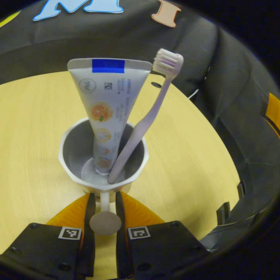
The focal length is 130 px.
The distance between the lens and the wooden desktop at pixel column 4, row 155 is 0.136 metres.
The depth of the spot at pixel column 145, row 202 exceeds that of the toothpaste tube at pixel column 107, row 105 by 0.134 metres.
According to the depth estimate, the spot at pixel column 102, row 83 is 0.063 metres from the camera.
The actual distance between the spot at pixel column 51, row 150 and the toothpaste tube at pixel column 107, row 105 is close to 0.196 metres.
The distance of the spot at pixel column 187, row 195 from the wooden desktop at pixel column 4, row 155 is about 0.415 metres.
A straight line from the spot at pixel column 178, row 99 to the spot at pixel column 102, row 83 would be 0.481 metres long.
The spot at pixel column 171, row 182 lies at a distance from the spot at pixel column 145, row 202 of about 0.077 metres.
